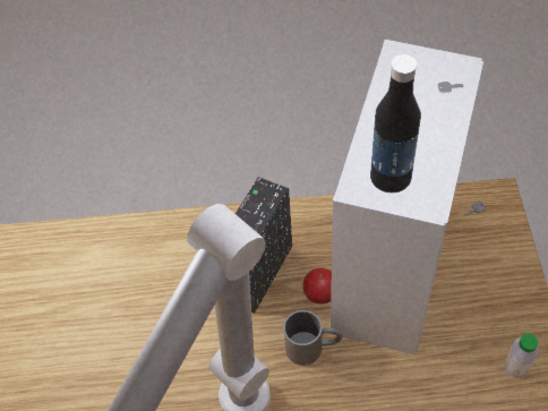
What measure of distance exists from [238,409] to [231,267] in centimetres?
48.4

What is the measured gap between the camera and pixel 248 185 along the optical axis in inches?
103.93

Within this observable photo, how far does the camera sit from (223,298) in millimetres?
1109

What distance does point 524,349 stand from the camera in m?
1.37

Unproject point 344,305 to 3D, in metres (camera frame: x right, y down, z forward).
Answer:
(0.121, 0.171, 1.405)

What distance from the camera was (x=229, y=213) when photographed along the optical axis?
103.7 cm

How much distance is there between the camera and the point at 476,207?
65.03 inches

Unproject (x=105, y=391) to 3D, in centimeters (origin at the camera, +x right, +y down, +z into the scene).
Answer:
(-29.5, 32.7, 148.1)

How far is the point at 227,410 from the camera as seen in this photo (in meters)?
1.41

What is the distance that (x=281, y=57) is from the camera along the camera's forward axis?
2.94 metres

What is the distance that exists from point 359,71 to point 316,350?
5.331 ft

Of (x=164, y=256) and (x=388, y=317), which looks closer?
(x=388, y=317)

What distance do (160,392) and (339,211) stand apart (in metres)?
0.36

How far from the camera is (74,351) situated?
5.011 ft

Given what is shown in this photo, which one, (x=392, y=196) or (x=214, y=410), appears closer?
(x=392, y=196)

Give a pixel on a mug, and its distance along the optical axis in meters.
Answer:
[306, 332], 1.518 meters

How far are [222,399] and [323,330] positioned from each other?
0.21 m

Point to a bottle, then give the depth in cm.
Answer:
(522, 356), 138.3 cm

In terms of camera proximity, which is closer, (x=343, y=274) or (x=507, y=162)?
(x=343, y=274)
